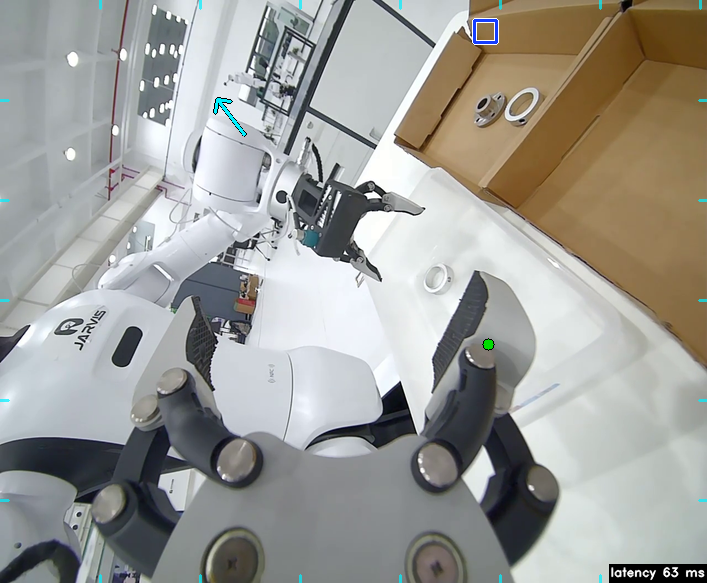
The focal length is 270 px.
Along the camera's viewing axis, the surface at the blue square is 41.9cm out.
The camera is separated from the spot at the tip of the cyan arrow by 542.1cm.
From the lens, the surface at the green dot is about 7.8cm away.
